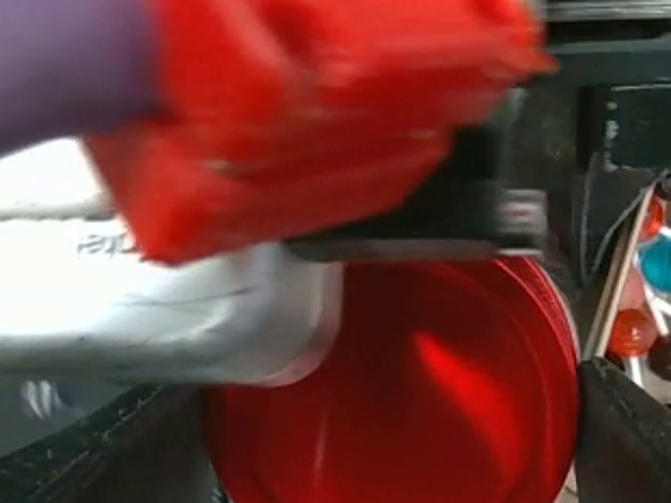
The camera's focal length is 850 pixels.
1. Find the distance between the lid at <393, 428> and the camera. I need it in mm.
It's roughly 139 mm from the lens.
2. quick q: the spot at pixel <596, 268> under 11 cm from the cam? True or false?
False
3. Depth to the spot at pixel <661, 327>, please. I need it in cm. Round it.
The depth is 23 cm.
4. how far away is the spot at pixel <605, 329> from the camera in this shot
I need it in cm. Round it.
Somewhere near 20 cm.
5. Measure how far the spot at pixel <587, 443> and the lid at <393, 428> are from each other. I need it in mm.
Best guess: 32 mm.
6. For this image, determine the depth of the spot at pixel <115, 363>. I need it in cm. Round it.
Roughly 6 cm from the viewpoint.
